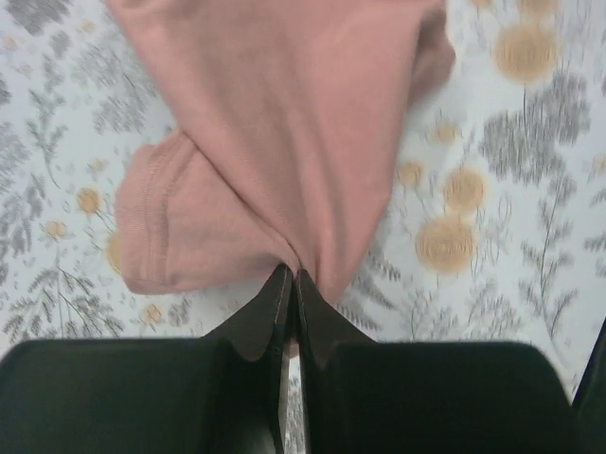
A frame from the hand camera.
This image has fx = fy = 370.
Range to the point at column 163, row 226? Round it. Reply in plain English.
The point at column 163, row 226 appears at a camera distance of 6 inches.
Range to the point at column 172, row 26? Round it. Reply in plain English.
The point at column 172, row 26 appears at a camera distance of 6 inches.
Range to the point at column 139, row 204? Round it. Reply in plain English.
The point at column 139, row 204 appears at a camera distance of 6 inches.
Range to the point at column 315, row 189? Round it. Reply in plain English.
The point at column 315, row 189 appears at a camera distance of 7 inches.
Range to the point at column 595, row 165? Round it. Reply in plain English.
The point at column 595, row 165 appears at a camera distance of 10 inches.
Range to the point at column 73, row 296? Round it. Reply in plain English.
The point at column 73, row 296 appears at a camera distance of 12 inches.
